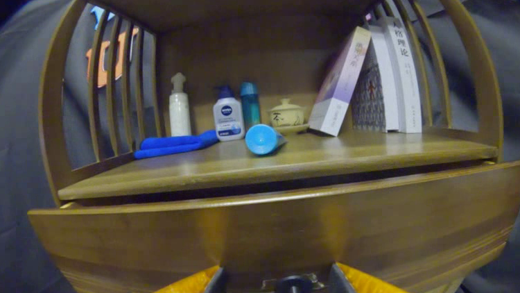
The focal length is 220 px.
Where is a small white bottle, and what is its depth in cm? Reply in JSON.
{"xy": [229, 116], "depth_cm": 44.0}
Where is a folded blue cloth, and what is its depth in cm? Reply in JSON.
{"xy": [174, 144], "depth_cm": 35.6}
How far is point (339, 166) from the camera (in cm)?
16.3
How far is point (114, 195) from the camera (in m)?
0.161
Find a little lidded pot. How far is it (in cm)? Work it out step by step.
Position in the image: (287, 114)
Endpoints: (268, 115), (304, 110)
Span in the image = sqrt((304 - 268)^2 + (115 - 110)^2) = 36 px
True span ≈ 7.1 cm
Depth = focal length * true span / span in the image = 220 * 7.1 / 36 = 43.4 cm
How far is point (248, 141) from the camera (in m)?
0.210
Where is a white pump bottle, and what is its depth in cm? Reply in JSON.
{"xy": [180, 109], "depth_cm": 42.8}
